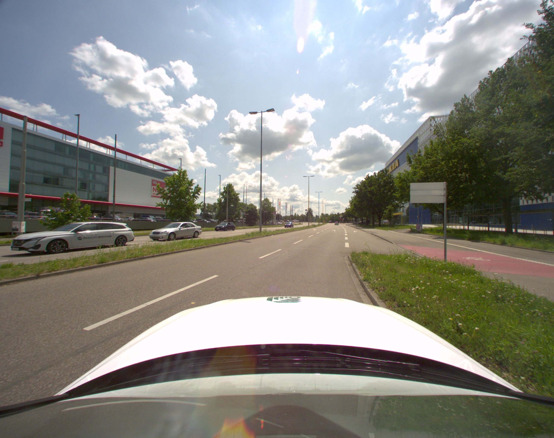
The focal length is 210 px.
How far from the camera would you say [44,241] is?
898 centimetres

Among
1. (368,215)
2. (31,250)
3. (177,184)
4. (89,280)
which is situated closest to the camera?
(89,280)

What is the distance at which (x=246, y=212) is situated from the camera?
2442 inches

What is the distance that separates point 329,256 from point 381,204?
2032 inches

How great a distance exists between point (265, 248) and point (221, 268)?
491 cm

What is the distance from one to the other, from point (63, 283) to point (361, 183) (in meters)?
59.5

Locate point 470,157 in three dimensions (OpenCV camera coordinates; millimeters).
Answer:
(19326, -6081, 21105)

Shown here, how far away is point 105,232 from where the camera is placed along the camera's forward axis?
1124cm

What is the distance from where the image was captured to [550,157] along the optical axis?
10751mm

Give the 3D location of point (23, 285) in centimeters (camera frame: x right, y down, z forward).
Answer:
(-554, 144, 447)

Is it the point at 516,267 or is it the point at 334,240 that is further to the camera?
the point at 334,240

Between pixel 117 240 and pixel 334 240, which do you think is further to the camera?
pixel 334 240

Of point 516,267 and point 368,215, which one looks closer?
point 516,267

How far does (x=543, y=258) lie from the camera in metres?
8.57

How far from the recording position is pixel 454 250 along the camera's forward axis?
36.9 ft

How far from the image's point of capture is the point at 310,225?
4812 centimetres

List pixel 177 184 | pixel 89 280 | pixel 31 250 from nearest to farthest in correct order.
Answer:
pixel 89 280, pixel 31 250, pixel 177 184

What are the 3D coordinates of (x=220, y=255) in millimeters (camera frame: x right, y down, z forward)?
(-2507, 1572, 8664)

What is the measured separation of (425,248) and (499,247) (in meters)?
4.18

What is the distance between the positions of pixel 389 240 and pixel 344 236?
17.8 ft

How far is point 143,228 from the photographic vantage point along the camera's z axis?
3383 cm

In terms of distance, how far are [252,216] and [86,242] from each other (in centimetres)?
5144

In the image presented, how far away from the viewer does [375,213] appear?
211ft
